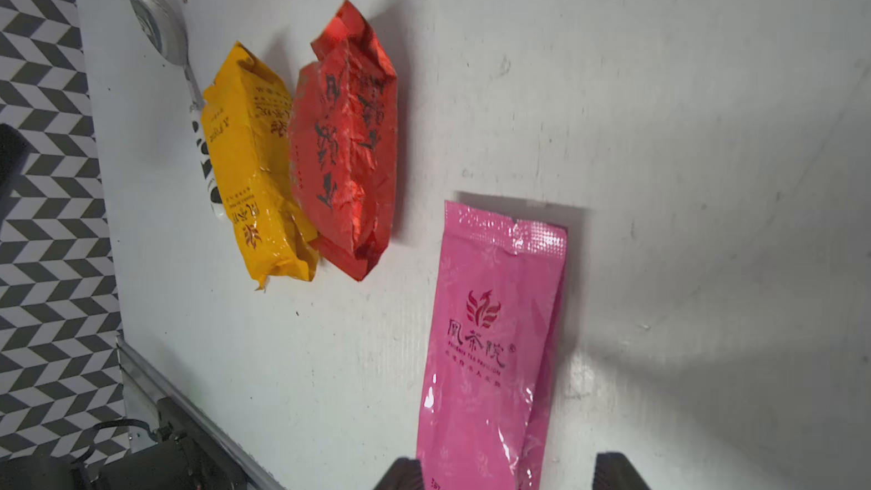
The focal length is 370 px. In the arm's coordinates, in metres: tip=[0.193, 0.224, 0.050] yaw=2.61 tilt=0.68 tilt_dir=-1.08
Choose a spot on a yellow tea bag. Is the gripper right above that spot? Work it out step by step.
Yellow tea bag: pixel (248, 98)
Where the gripper would land: (539, 401)
Gap right in the picture ≈ -0.147 m
Gap up in the picture ≈ 0.105 m
Picture right, in the arm's axes = (cos(yaw), sin(yaw)) = (cos(2.61), sin(2.61)) = (-0.862, 0.507)
Picture up, in the arm's axes = (-sin(yaw), cos(yaw)) = (-0.507, -0.862)
Move = gap right × picture right + gap up × picture up = -0.147 × (-0.862, 0.507) + 0.105 × (-0.507, -0.862) = (0.073, -0.165) m
New position = tip + move = (0.193, 0.224) + (0.073, -0.165) = (0.266, 0.059) m
Length of the move = √(0.073² + (-0.165)²) = 0.180 m
Lined up (within 0.02 m)? 0.180 ≥ 0.02, so no
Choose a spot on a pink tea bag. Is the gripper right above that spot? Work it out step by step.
Pink tea bag: pixel (488, 371)
Where the gripper would land: (539, 401)
Gap right in the picture ≈ -0.019 m
Gap up in the picture ≈ 0.005 m
Picture right, in the arm's axes = (cos(yaw), sin(yaw)) = (cos(2.61), sin(2.61)) = (-0.862, 0.507)
Picture up, in the arm's axes = (-sin(yaw), cos(yaw)) = (-0.507, -0.862)
Move = gap right × picture right + gap up × picture up = -0.019 × (-0.862, 0.507) + 0.005 × (-0.507, -0.862) = (0.014, -0.014) m
New position = tip + move = (0.193, 0.224) + (0.014, -0.014) = (0.207, 0.210) m
Length of the move = √(0.014² + (-0.014)²) = 0.01980 m
Lined up (within 0.02 m)? 0.01980 < 0.02, so yes
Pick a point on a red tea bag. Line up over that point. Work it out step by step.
Red tea bag: pixel (344, 112)
Where the gripper would land: (539, 401)
Gap right in the picture ≈ -0.073 m
Gap up in the picture ≈ 0.091 m
Picture right, in the arm's axes = (cos(yaw), sin(yaw)) = (cos(2.61), sin(2.61)) = (-0.862, 0.507)
Picture up, in the arm's axes = (-sin(yaw), cos(yaw)) = (-0.507, -0.862)
Move = gap right × picture right + gap up × picture up = -0.073 × (-0.862, 0.507) + 0.091 × (-0.507, -0.862) = (0.017, -0.115) m
New position = tip + move = (0.193, 0.224) + (0.017, -0.115) = (0.210, 0.109) m
Length of the move = √(0.017² + (-0.115)²) = 0.116 m
Lined up before moving (within 0.02 m)? 0.116 ≥ 0.02, so no
